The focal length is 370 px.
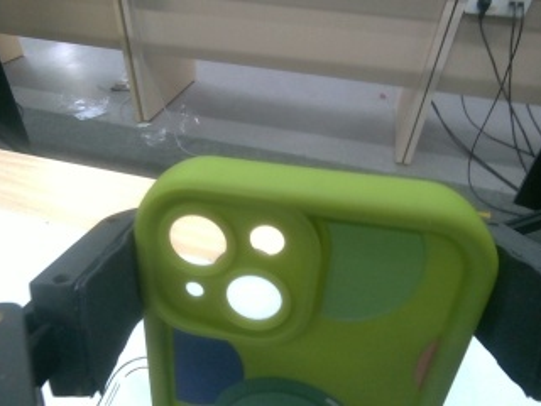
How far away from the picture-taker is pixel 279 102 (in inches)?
77.67

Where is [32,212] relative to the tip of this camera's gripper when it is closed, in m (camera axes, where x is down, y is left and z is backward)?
(-0.001, 0.213, -0.199)

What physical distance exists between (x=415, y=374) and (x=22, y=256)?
0.263 metres

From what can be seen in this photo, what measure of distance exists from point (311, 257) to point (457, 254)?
0.098 ft

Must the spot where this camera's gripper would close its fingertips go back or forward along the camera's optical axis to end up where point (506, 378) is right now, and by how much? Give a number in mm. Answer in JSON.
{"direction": "forward", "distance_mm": 92}

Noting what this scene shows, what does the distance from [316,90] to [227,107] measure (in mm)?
564

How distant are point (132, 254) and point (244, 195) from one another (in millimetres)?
31

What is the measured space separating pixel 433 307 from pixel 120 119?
185.3 centimetres

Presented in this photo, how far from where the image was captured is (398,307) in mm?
82

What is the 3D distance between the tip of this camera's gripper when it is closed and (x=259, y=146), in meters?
1.527

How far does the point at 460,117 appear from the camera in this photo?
192.8 centimetres

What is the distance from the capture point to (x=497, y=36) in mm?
1173

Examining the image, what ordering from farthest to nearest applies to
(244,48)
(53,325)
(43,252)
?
(244,48)
(43,252)
(53,325)

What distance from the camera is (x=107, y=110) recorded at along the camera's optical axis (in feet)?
5.854

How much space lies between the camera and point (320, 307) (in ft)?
0.276

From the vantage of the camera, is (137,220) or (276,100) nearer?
(137,220)

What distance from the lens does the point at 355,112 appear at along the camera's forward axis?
193.4 cm

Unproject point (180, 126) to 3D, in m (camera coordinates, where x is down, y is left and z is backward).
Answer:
(-0.360, 0.424, -1.710)

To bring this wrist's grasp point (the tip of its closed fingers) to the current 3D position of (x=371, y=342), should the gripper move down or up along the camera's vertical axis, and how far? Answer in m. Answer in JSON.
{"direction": "down", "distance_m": 0.024}

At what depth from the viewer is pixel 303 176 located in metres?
0.081

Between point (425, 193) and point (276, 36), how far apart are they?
1.455 meters

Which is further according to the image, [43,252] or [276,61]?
[276,61]

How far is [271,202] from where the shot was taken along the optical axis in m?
0.076

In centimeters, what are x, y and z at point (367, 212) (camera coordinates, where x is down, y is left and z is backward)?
(0.2, -1.9, -7.4)

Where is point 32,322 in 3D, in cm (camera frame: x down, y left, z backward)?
(2.1, 4.2, -6.4)

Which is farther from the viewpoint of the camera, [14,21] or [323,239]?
[14,21]

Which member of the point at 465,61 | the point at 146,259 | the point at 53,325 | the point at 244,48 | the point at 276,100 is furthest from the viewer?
the point at 276,100
